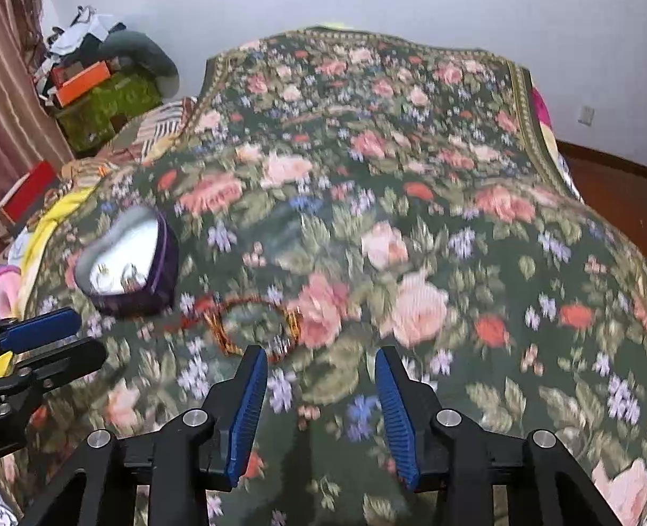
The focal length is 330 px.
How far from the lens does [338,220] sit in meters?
0.253

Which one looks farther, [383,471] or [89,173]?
[89,173]

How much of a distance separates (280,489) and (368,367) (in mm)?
83

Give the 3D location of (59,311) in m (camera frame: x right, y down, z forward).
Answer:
(-0.163, 0.028, 0.153)

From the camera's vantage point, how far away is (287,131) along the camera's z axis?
1.363 ft

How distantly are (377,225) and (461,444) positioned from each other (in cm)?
19.3

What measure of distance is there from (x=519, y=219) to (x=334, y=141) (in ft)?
0.841

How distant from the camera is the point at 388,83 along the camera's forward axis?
1.874ft

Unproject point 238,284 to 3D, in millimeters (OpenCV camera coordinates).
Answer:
(-65, 16, 246)

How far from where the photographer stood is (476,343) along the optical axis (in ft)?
0.491

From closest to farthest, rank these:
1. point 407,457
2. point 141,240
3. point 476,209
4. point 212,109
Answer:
1. point 407,457
2. point 476,209
3. point 141,240
4. point 212,109

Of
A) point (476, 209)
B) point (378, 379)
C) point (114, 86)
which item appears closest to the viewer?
point (378, 379)

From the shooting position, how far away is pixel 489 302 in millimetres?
165

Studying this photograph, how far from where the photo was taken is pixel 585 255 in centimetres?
18.3

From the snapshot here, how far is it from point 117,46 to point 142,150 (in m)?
0.812

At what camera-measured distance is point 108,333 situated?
226 mm

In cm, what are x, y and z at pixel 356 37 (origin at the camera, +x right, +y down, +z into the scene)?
(8.5, -55.7, 67.0)

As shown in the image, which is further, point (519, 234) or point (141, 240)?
point (141, 240)

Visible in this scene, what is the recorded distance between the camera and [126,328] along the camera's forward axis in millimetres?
229

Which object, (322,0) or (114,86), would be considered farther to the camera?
(114,86)

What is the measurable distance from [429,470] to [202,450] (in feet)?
0.176

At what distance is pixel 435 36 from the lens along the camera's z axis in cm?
111.7

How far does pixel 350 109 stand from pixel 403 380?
1.600 ft
